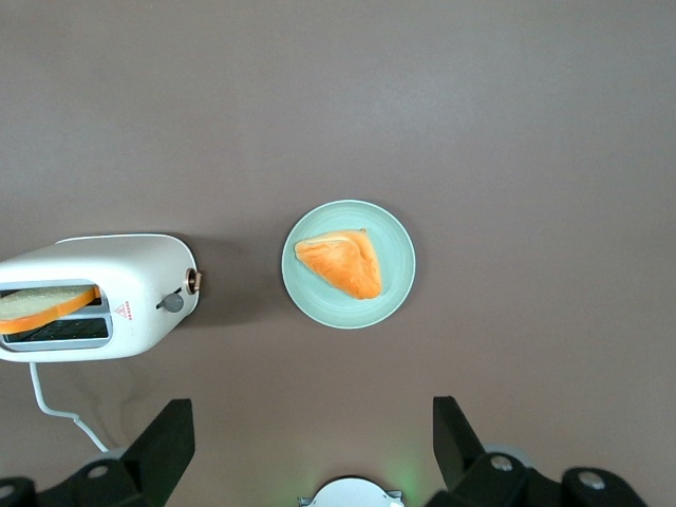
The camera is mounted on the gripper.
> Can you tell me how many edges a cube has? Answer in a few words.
Twelve edges
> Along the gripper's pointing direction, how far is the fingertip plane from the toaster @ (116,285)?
316 millimetres or so.
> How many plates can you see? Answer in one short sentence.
I can see one plate.
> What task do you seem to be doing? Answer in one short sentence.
I seem to be moving bread between the toaster and the plate.
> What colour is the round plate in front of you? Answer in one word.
Turquoise
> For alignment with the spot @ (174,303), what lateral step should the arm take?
About 198 millimetres left.
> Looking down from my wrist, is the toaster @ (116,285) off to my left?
yes
